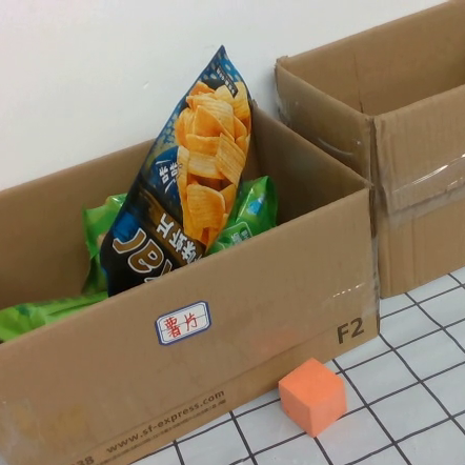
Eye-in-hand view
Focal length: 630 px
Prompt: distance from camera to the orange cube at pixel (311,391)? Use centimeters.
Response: Around 47.0 centimeters.

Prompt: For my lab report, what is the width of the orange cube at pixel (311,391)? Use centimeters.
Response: Around 5.0 centimeters.

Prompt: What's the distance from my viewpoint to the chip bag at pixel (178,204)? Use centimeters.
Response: Around 45.7 centimeters.

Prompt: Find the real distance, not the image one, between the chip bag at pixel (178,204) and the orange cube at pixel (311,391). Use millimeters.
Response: Around 169 millimeters.

